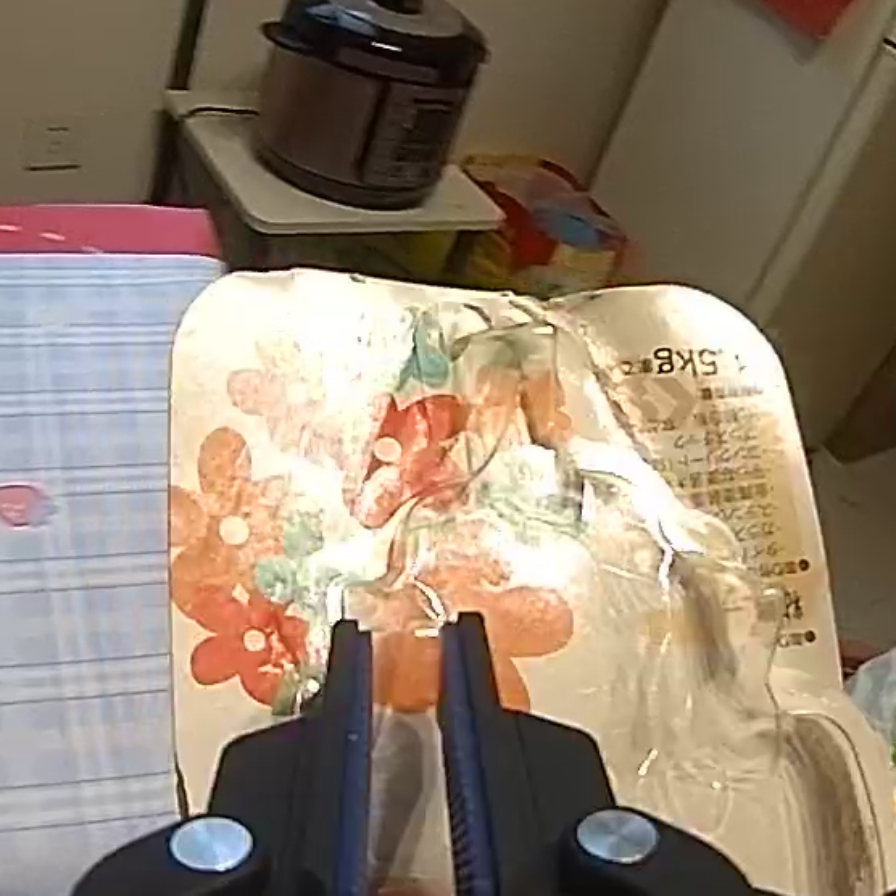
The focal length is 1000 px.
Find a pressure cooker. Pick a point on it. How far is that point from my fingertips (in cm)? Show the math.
Where the fingertips would meet: pixel (398, 665), depth ~ 13.1 cm
Pressure cooker: pixel (368, 70), depth ~ 114.9 cm
Ahead = object depth - fingertip depth = 114.9 - 13.1 = 101.8 cm
Right of the fingertips ~ -3.9 cm
Down from the fingertips ~ -44.0 cm
Total distance = sqrt(ahead**2 + right**2 + down**2) = sqrt(101.8**2 + (-3.9)**2 + (-44.0)**2) = 111.0 cm
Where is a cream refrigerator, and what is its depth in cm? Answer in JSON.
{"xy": [780, 171], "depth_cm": 144.0}
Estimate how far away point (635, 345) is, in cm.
16.8
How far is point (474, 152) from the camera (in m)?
1.827
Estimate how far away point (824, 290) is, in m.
1.531
